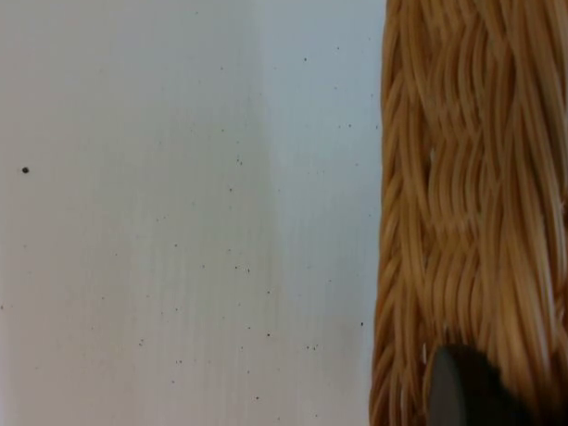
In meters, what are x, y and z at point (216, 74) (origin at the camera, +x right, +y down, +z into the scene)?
(-0.033, -0.067, 0.276)

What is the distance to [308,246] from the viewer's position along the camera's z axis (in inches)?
11.32

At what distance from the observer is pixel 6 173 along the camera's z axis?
22.7cm

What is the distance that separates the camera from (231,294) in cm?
26.6

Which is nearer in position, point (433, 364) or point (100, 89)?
point (433, 364)

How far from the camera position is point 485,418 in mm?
81

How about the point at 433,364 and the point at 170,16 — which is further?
the point at 170,16

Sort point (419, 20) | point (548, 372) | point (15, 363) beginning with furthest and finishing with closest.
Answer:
point (15, 363) → point (419, 20) → point (548, 372)

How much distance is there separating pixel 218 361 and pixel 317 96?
141mm

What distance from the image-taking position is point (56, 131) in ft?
0.78

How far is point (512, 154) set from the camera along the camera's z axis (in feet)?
0.31

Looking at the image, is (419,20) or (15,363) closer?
(419,20)

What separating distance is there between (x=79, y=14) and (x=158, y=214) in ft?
0.30

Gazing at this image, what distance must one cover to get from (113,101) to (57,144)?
0.03 meters

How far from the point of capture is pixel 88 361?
0.773 feet

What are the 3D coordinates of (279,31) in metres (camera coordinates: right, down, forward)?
(-0.002, -0.090, 0.284)

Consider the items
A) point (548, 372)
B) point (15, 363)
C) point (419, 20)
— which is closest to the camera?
point (548, 372)

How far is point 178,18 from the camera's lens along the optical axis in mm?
270

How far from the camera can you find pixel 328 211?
0.29 m

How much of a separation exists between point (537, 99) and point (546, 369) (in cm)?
4.3

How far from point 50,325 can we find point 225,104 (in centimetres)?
12.6

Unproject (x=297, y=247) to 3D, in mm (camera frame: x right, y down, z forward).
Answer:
(7, 17, 285)

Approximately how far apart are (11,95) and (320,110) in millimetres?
143
